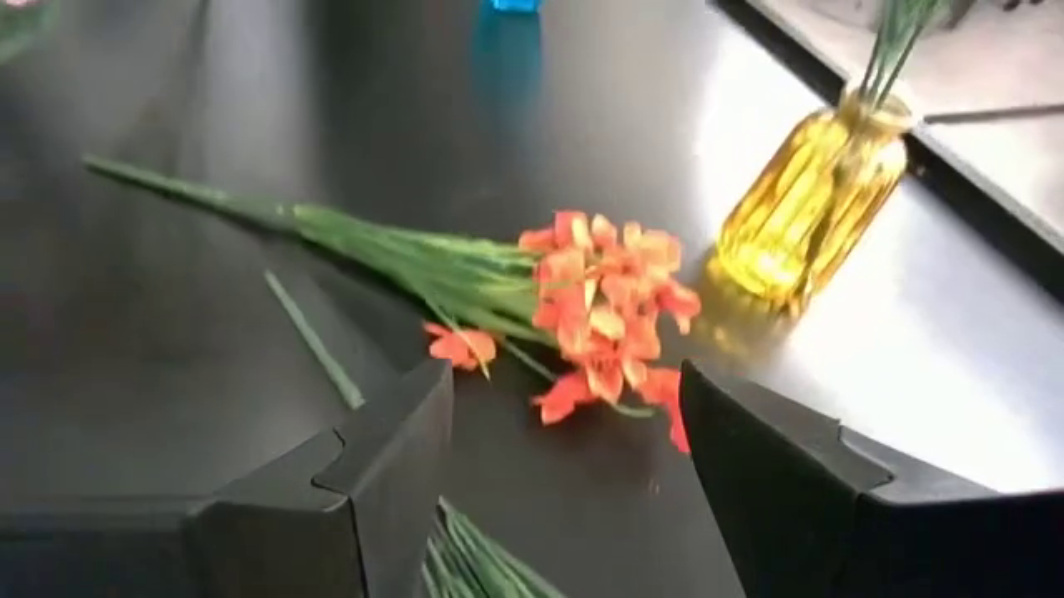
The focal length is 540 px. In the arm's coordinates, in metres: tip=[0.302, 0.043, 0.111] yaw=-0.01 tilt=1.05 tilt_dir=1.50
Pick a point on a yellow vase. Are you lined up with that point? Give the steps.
Yellow vase: at (800, 218)
Spot straight below the gripper: (521, 548)
Offset right in the picture: about 0.129 m
Offset up in the picture: about 0.139 m
Picture right, in the arm's axes = (cos(yaw), sin(yaw)) = (cos(-0.01), sin(-0.01)) = (1.000, -0.010)
Picture up, in the arm's axes = (-sin(yaw), cos(yaw)) = (0.010, 1.000)
Move = offset right * picture right + offset up * picture up = 0.129 * (1.000, -0.010) + 0.139 * (0.010, 1.000) = (0.130, 0.138) m
Target = tip + move = (0.302, 0.043) + (0.130, 0.138) = (0.432, 0.181) m
Distance to move = sqrt(0.130^2 + 0.138^2) = 0.190 m
Lined up (within 0.02 m)? 0.190 >= 0.02, so no
